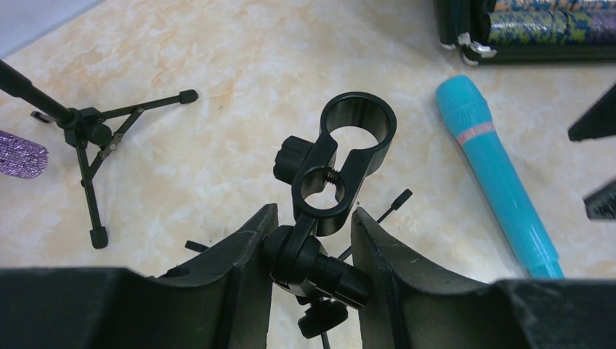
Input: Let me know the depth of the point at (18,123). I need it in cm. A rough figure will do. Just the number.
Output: 38
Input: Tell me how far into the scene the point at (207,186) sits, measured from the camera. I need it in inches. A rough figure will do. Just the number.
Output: 14
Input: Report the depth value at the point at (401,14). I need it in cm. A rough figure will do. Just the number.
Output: 42
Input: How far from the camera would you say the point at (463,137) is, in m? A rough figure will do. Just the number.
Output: 0.32
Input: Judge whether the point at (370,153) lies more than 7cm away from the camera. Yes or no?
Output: yes
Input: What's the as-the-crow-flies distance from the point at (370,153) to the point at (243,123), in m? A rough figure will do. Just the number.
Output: 0.28
